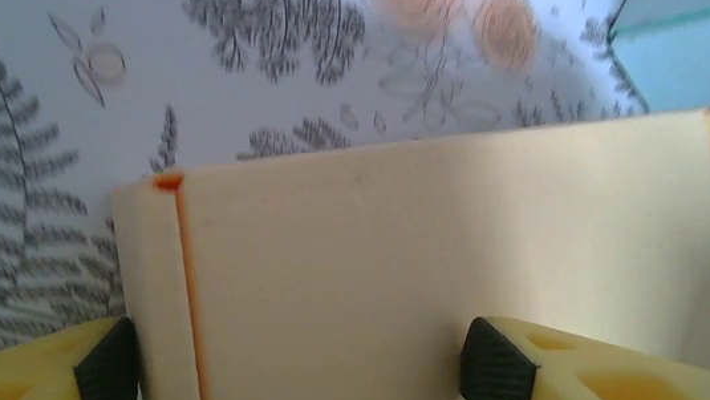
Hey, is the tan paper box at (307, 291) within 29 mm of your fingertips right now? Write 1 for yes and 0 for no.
1

